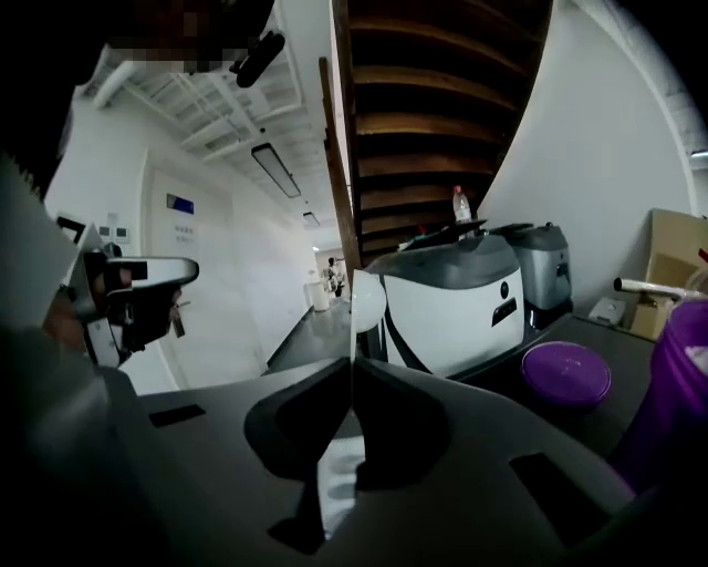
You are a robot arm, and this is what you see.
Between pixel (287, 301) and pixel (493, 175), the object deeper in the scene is pixel (287, 301).
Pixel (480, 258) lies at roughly 381 millimetres from the camera.
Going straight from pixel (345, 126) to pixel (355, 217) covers 662 millimetres.
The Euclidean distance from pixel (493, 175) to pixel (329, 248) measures 4487 millimetres.
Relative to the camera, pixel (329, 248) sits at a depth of 5074 millimetres.
